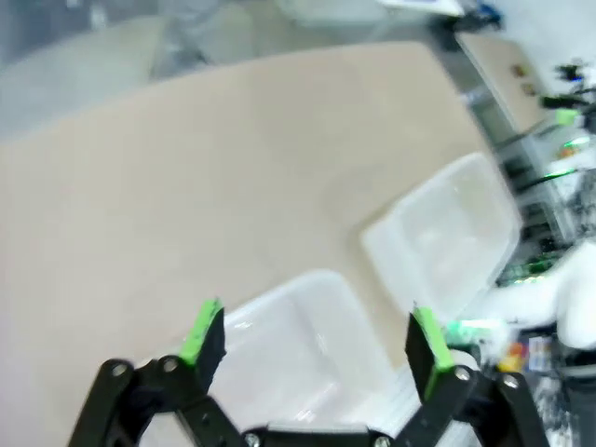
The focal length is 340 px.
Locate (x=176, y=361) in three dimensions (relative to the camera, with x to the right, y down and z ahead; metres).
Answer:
(-0.040, 0.044, 0.101)

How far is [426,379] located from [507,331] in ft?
2.568

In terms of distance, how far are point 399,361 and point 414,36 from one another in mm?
2288

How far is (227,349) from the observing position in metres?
0.410

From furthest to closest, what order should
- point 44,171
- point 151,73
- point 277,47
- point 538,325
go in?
point 277,47 > point 151,73 > point 538,325 > point 44,171

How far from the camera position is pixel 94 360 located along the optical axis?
334 mm

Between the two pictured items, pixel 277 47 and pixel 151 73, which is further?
pixel 277 47

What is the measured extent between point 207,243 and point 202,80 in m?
0.273

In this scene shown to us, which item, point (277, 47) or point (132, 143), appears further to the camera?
point (277, 47)

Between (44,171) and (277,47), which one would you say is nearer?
(44,171)

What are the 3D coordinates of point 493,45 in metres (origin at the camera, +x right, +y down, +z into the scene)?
(0.876, -0.823, 1.180)

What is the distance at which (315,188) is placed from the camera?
53.0cm

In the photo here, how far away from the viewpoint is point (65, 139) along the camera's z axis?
1.277 ft

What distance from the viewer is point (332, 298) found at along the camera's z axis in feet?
1.617

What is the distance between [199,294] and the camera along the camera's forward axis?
415mm

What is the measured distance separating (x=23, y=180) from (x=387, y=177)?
1.958 feet

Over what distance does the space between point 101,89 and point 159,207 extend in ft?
3.514

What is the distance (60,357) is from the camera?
1.038 feet

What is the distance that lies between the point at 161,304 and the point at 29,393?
0.221 metres

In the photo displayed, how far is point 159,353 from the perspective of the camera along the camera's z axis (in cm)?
37.2

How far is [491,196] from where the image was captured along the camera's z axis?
74.6 cm

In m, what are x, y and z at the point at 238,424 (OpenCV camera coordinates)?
(-0.077, 0.256, 0.386)

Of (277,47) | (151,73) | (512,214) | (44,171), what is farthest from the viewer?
(277,47)
